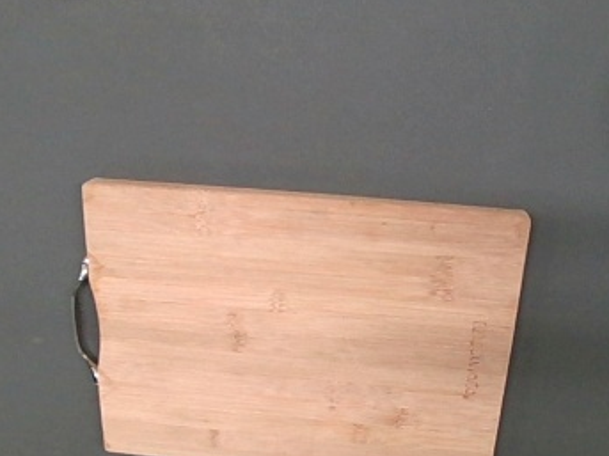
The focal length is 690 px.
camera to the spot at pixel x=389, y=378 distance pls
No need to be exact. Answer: Roughly 534 millimetres from the viewpoint.
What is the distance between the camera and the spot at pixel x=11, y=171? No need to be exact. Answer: Looks like 540 millimetres.
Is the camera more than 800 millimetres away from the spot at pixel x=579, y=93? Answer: no
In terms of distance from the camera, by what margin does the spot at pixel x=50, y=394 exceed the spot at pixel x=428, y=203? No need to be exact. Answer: Around 92 millimetres, I think.
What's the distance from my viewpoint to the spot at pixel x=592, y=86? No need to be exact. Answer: 466 millimetres or so.
